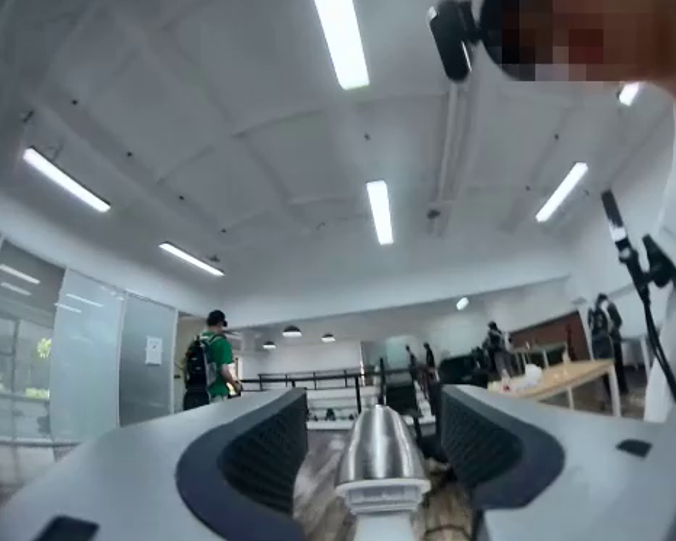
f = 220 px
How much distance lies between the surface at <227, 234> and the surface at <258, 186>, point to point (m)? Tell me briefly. About 1.55 m apart.
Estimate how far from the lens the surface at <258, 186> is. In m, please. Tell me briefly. Somewhere near 3.28 m.
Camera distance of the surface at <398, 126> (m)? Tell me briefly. Its depth is about 2.36 m.
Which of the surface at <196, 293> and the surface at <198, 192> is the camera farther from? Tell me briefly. That's the surface at <196, 293>.
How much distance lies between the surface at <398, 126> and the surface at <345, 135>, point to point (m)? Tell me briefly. The distance is about 0.65 m.
